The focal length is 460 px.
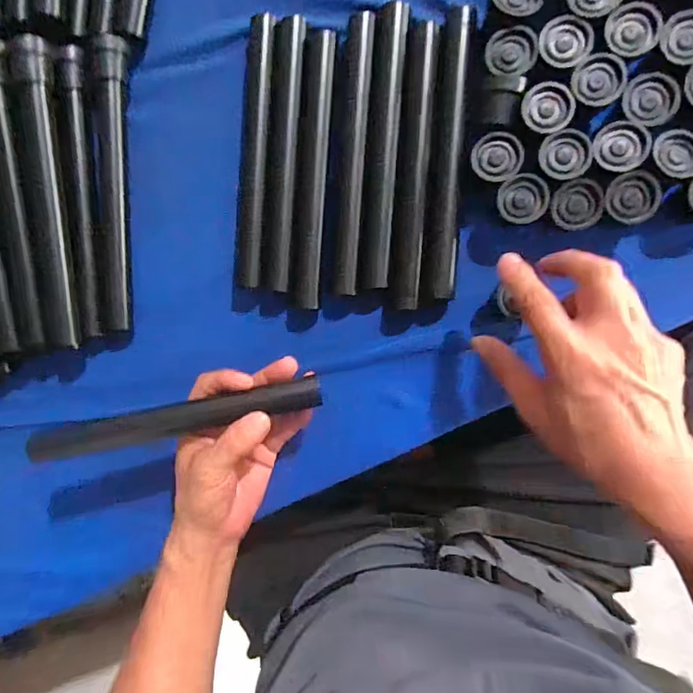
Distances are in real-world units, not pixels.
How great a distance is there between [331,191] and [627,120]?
212mm

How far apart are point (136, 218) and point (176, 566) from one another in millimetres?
313

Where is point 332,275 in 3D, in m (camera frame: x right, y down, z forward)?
(-0.015, -0.058, 0.382)

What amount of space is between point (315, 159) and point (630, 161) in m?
0.226

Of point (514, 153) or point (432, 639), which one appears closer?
point (432, 639)

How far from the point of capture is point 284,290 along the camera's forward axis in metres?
0.387

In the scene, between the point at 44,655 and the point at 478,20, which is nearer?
the point at 478,20

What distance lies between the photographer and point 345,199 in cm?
37.9

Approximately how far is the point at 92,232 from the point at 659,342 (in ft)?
1.409

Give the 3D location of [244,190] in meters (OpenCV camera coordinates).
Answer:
(-0.089, -0.132, 0.386)

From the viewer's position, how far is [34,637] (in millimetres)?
1078

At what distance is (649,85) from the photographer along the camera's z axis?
35.1cm

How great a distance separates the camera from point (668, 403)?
287 millimetres

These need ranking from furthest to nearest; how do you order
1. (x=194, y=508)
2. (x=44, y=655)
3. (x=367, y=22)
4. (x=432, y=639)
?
(x=44, y=655) → (x=367, y=22) → (x=194, y=508) → (x=432, y=639)

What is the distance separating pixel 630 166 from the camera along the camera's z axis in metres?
0.351

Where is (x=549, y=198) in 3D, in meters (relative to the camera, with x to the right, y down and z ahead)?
(0.143, -0.107, 0.358)

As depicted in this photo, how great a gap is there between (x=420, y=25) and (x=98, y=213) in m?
0.307

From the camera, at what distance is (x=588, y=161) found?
355 millimetres

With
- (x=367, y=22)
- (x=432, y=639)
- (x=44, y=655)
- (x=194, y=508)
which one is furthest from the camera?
(x=44, y=655)

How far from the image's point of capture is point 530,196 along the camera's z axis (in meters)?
0.358

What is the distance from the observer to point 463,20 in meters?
0.370

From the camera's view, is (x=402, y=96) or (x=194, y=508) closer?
(x=194, y=508)

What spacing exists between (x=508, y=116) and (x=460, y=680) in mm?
372
